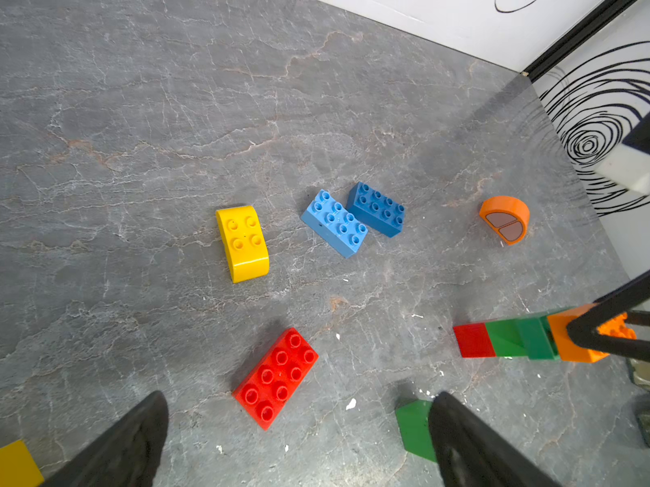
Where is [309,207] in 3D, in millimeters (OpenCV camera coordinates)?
(-17, -32, 267)

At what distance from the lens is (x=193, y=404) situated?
18.5 centimetres

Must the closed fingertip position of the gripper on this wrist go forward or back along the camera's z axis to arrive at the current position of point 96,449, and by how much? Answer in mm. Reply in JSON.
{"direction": "back", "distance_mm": 33}

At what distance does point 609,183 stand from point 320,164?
2.210 feet

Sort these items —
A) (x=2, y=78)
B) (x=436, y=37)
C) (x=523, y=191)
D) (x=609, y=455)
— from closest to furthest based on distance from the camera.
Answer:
(x=2, y=78)
(x=609, y=455)
(x=523, y=191)
(x=436, y=37)

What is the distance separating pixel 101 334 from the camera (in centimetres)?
17.4

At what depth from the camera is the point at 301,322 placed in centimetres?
24.2

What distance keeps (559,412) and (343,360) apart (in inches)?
11.83

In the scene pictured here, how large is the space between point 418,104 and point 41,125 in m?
0.462

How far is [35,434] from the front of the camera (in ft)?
0.472

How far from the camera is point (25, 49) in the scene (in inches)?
8.25

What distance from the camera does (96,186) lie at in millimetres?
201

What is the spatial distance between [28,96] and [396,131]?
396 mm

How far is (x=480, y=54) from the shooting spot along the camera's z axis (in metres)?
0.641

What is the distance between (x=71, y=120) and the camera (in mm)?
208

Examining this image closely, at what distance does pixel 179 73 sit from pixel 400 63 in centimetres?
35.5

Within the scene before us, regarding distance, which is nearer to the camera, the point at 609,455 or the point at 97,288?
the point at 97,288

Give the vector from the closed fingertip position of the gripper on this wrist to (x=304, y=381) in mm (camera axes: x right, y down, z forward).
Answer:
(-10, 57, 133)

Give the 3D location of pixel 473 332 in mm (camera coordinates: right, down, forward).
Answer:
(155, 88, 302)

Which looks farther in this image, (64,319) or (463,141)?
(463,141)

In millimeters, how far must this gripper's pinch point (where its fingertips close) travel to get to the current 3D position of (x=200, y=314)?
144

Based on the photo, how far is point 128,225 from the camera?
0.203 m

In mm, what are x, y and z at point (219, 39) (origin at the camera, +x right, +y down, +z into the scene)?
(-124, -223, 309)

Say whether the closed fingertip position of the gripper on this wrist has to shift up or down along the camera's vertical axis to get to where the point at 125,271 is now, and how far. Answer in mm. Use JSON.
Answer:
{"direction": "up", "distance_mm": 32}

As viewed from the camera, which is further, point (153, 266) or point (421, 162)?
point (421, 162)

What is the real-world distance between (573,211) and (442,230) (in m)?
0.365

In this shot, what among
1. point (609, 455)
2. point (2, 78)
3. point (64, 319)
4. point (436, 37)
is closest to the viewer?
point (64, 319)
